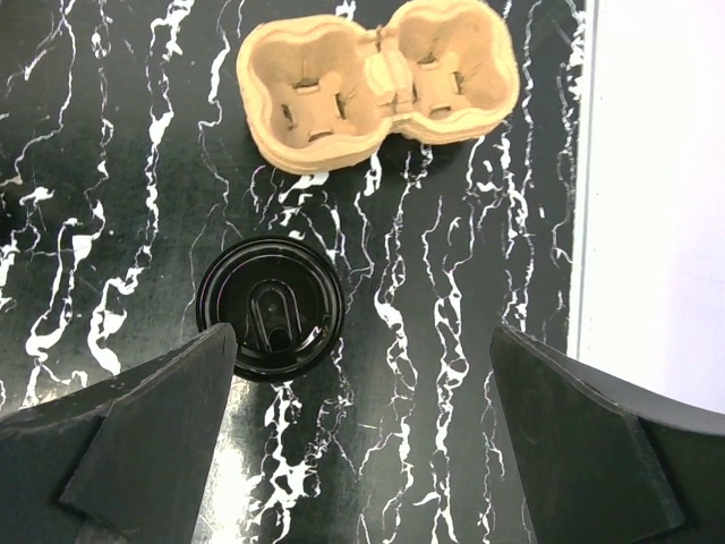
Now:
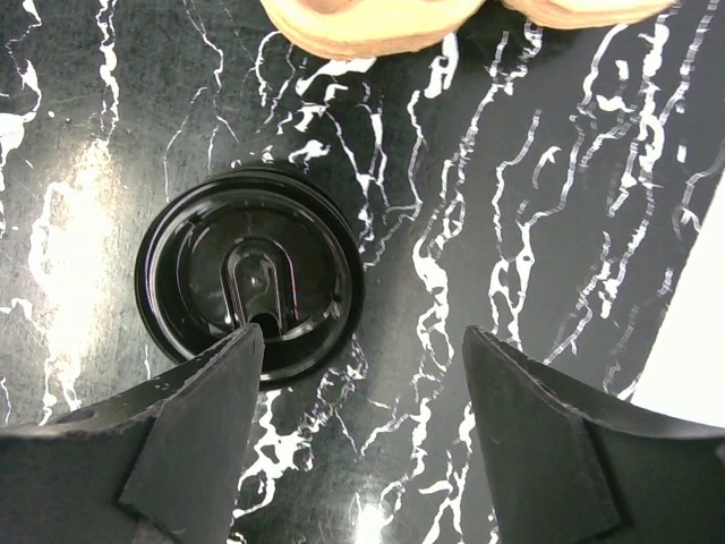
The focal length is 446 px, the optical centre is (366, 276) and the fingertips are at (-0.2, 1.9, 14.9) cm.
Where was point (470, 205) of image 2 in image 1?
[408, 262]
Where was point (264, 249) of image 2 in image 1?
[275, 286]
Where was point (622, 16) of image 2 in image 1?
[472, 133]
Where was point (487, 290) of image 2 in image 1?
[433, 322]
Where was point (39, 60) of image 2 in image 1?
[105, 199]
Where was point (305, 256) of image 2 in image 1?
[301, 289]
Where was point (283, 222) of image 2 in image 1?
[286, 266]
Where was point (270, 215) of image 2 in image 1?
[277, 262]
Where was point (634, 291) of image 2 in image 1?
[539, 310]
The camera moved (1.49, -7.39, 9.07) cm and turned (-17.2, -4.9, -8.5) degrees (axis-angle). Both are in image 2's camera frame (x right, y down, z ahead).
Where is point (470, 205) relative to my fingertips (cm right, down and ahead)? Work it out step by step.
In image 1: (408, 262)
Lens distortion: small
Corrected for the turn = (408, 262) rotated by (17.2, 4.9, 8.5) degrees = (463, 132)
Parallax in y = 132 - 205 = -73 px
Pixels from centre = 132 - 276 = -144 px
Depth = (focal length × move down - pixels from centre × move ahead) / parallax = (446 × (-7.39) - (-144) × 9.07) / (-73) = (-3295.94 - (-1306.08)) / (-73) = -1989.86 / (-73) = 27.3 cm
Right of the camera = (x - centre x) × depth / focal length = (470 - 366) × 27.3 / 446 = 6.4 cm
Down from the camera = (y - centre y) × depth / focal length = (205 - 276) × 27.3 / 446 = -4.3 cm
Offset = (right, down, depth) - fingertips = (6.4, -4.3, 27.3) - (-0.2, 1.9, 14.9) = (6.6, -6.2, 12.4) cm
Between the fingers? no
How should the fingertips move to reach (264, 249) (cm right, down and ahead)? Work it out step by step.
In image 1: (275, 286)
Lens distortion: small
Corrected for the turn = (275, 286) rotated by (17.2, 4.9, 8.5) degrees = (321, 139)
Parallax in y = 139 - 249 = -110 px
Pixels from centre = 139 - 276 = -137 px
Depth = (focal length × move down - pixels from centre × move ahead) / parallax = (446 × (-7.39) - (-137) × 9.07) / (-110) = (-3295.94 - (-1242.59)) / (-110) = -2053.35 / (-110) = 18.7 cm
Right of the camera = (x - centre x) × depth / focal length = (264 - 366) × 18.7 / 446 = -4.3 cm
Down from the camera = (y - centre y) × depth / focal length = (249 - 276) × 18.7 / 446 = -1.1 cm
Offset = (right, down, depth) - fingertips = (-4.3, -1.1, 18.7) - (-0.2, 1.9, 14.9) = (-4.1, -3.0, 3.8) cm
Between the fingers? no
